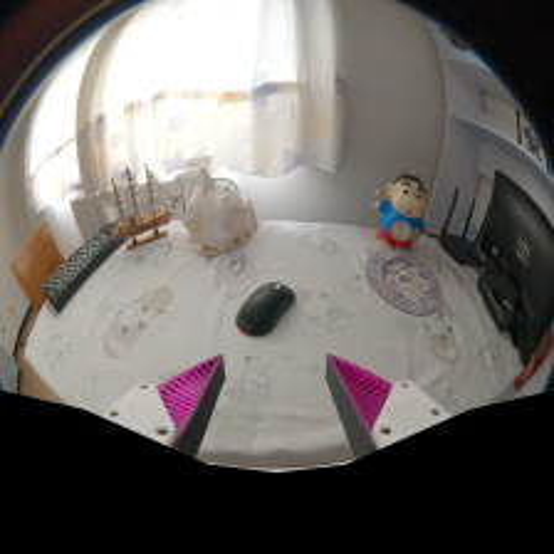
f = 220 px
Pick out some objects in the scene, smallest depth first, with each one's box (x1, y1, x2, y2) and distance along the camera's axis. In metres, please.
black computer mouse: [235, 282, 297, 336]; 0.371 m
large white seashell: [183, 168, 257, 255]; 0.462 m
purple round mat: [366, 250, 443, 317]; 0.470 m
cartoon boy figurine: [373, 173, 428, 250]; 0.508 m
wooden model ship: [111, 166, 181, 250]; 0.515 m

